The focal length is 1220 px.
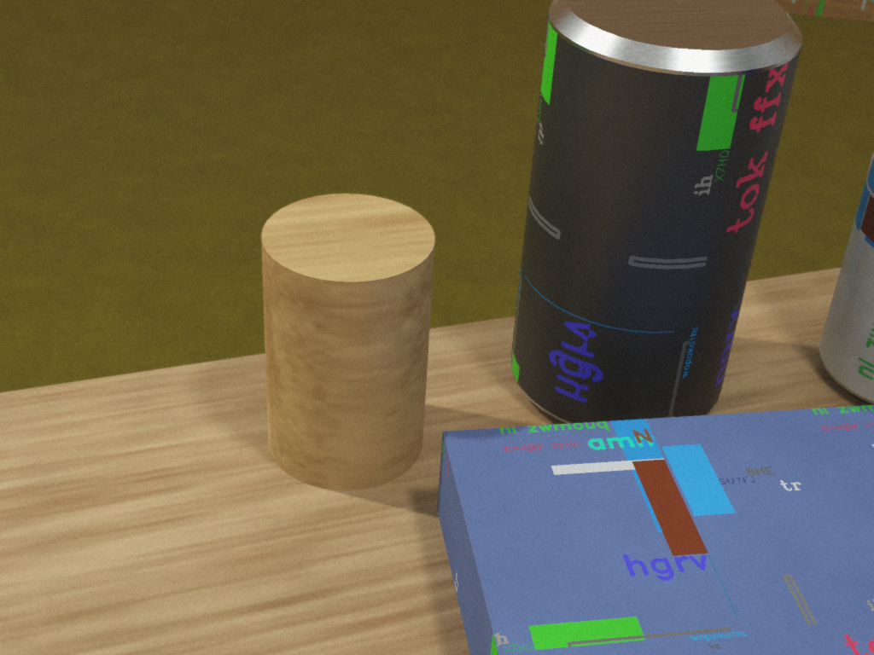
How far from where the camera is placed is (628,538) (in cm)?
28.8

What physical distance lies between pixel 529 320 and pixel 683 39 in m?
0.096

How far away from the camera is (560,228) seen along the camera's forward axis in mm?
332

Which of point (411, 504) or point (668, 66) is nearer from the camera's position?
point (668, 66)

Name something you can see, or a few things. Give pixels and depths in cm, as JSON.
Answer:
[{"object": "can", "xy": [646, 200], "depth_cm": 31.4}]

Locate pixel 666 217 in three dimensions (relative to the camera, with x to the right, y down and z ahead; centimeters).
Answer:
(5.9, -2.9, 31.6)

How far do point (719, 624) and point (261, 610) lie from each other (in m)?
0.111

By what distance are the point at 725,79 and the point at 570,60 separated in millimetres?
39

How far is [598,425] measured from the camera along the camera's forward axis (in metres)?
0.322

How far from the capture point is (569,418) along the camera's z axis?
0.360 meters

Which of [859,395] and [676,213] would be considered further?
[859,395]

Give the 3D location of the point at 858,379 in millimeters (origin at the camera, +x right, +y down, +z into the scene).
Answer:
(130, 16, 378)

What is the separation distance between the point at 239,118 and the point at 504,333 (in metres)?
1.966

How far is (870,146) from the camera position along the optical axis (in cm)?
233.8

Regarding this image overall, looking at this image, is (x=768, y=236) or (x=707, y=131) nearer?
(x=707, y=131)

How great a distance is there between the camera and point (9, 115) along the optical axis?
2252mm

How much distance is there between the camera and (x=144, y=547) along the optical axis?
0.317 m

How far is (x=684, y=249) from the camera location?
0.322 m
